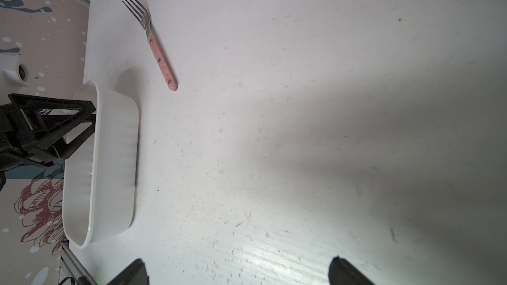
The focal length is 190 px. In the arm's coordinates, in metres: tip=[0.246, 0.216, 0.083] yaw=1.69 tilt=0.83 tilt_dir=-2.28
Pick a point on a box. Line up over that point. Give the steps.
Box: pixel (114, 168)
Where the gripper would land: (294, 235)
Gap right in the image: about -0.259 m
Gap up in the image: about 0.059 m
Image right, in the arm's axes = (cos(yaw), sin(yaw)) = (cos(1.69), sin(1.69)) = (-0.119, 0.993)
Image up, in the arm's axes = (-sin(yaw), cos(yaw)) = (-0.993, -0.119)
Move = gap right * image right + gap up * image up = -0.259 * (-0.119, 0.993) + 0.059 * (-0.993, -0.119) = (-0.028, -0.264) m
New position = tip + move = (0.246, 0.216) + (-0.028, -0.264) = (0.218, -0.048) m
Length of the move = sqrt((-0.028)^2 + (-0.264)^2) = 0.265 m
Lined up before the move (within 0.02 m)? 0.265 >= 0.02, so no
